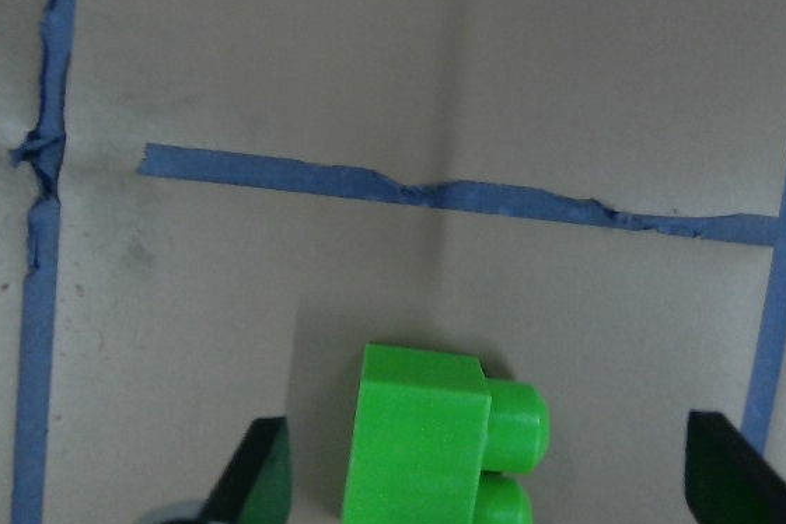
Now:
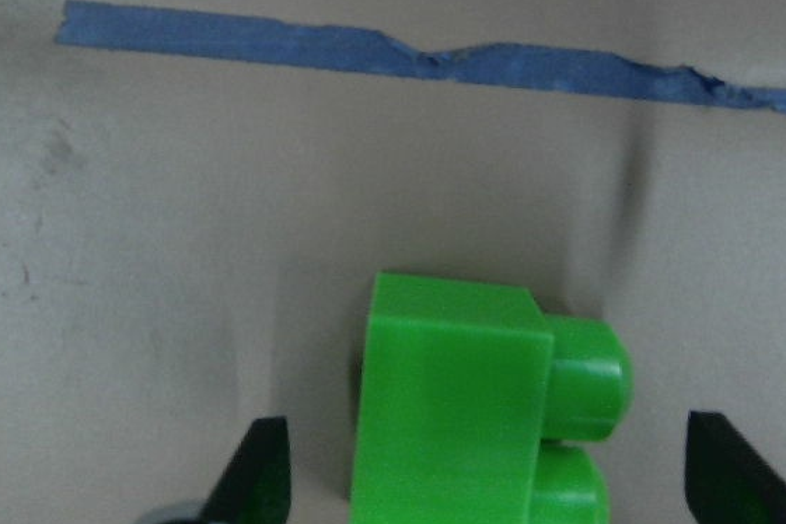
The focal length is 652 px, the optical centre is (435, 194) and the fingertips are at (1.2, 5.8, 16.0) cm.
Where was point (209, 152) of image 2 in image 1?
[245, 253]
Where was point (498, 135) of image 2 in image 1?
[457, 245]
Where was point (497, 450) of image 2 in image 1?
[449, 478]
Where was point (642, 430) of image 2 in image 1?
[562, 466]
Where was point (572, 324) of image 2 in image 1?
[506, 387]
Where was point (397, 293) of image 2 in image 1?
[380, 361]
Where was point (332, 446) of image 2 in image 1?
[329, 475]
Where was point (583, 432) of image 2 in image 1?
[512, 466]
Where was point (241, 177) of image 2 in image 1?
[268, 271]
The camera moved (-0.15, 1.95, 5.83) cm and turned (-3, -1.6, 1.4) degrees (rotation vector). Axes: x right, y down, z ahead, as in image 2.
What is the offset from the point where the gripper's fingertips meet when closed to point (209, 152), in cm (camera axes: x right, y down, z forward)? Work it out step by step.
In image 1: (245, 253)
Lens distortion: small
With the camera's turn undone = (245, 253) rotated by (3, 1.6, -1.4) degrees = (266, 223)
Parallax in y = 223 − 152 = 71 px
Pixels from centre = 223 − 194 = 29 px
Depth = (focal length × move down − pixels from centre × move ahead) ÷ parallax = (652 × 1.95 − 29 × 5.83) ÷ 71 = (1271.4 − 169.07) ÷ 71 = 1102.33 ÷ 71 = 15.5 cm
Right of the camera = (x − centre x) × depth ÷ focal length = (209 − 435) × 15.5 ÷ 652 = -5.4 cm
Down from the camera = (y − centre y) × depth ÷ focal length = (152 − 194) × 15.5 ÷ 652 = -1.0 cm
Offset = (right, down, depth) − fingertips = (-5.4, -1.0, 15.5) − (1.2, 5.8, 16.0) = (-6.6, -6.8, -0.5) cm
If I closed now, would that point be between the fingertips? no
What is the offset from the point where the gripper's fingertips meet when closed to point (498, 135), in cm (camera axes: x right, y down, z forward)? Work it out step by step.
In image 1: (457, 245)
Lens distortion: small
With the camera's turn undone = (457, 245) rotated by (3, 1.6, -1.4) degrees = (476, 210)
Parallax in y = 210 − 135 = 75 px
Pixels from centre = 210 − 194 = 16 px
Depth = (focal length × move down − pixels from centre × move ahead) ÷ parallax = (652 × 1.95 − 16 × 5.83) ÷ 75 = (1271.4 − 93.28) ÷ 75 = 1178.12 ÷ 75 = 15.7 cm
Right of the camera = (x − centre x) × depth ÷ focal length = (498 − 435) × 15.7 ÷ 652 = 1.5 cm
Down from the camera = (y − centre y) × depth ÷ focal length = (135 − 194) × 15.7 ÷ 652 = -1.4 cm
Offset = (right, down, depth) − fingertips = (1.5, -1.4, 15.7) − (1.2, 5.8, 16.0) = (0.3, -7.2, -0.3) cm
If I closed now, would that point be between the fingertips? no
